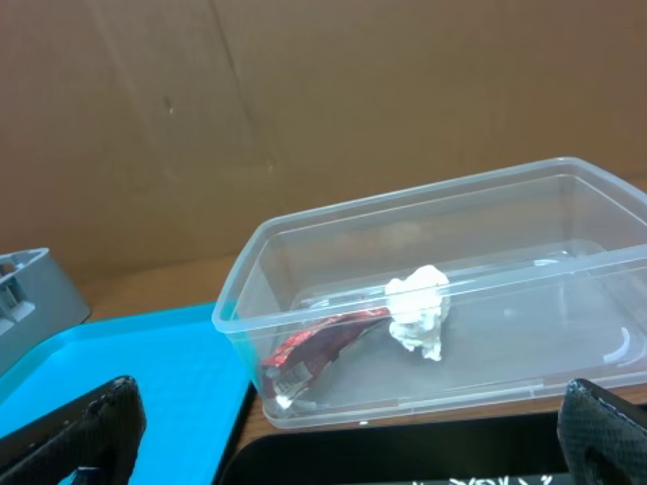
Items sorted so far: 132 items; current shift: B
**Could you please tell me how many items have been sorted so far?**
So far, 132 items have been sorted.

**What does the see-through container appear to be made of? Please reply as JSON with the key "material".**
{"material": "plastic"}

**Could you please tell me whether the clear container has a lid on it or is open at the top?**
The clear container is open at the top, with no lid on it.

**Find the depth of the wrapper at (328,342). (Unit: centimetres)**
29.6

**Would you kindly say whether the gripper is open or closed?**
The gripper is open, with its two fingers spread wide apart.

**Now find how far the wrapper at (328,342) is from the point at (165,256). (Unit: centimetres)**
47.7

